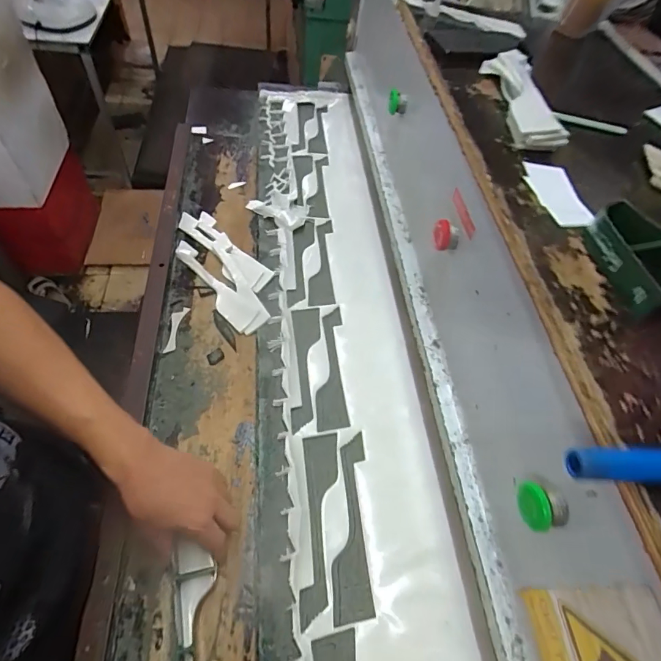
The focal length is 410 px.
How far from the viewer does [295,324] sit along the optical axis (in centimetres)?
68.0

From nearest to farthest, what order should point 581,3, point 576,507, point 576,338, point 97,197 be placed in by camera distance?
point 576,338 → point 576,507 → point 581,3 → point 97,197

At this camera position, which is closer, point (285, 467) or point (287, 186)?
point (285, 467)

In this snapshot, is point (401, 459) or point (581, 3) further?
point (581, 3)

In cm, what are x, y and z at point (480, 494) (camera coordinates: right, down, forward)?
(16.9, 18.4, 45.7)

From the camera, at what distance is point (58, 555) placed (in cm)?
36.4

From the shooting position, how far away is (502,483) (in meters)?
0.45

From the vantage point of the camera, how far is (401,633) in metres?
0.45

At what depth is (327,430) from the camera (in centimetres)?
57.0

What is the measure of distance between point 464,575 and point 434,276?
38.8cm

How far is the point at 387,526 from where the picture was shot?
0.51 meters

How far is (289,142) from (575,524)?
927 mm

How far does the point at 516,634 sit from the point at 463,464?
0.16 meters

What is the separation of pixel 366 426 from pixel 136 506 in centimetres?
30.6

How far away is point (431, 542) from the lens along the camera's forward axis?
49.8 centimetres

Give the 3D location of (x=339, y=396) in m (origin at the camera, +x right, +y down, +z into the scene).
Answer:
(0.013, 0.098, 0.608)

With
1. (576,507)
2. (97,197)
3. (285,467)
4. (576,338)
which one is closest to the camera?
(576,338)

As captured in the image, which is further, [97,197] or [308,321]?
[97,197]

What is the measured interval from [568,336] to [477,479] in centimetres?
22.0

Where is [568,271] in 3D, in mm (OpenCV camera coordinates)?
(212, -52, 362)

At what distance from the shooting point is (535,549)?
41.1 cm

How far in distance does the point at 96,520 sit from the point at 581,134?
733mm

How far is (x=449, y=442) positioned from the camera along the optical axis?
0.50 meters
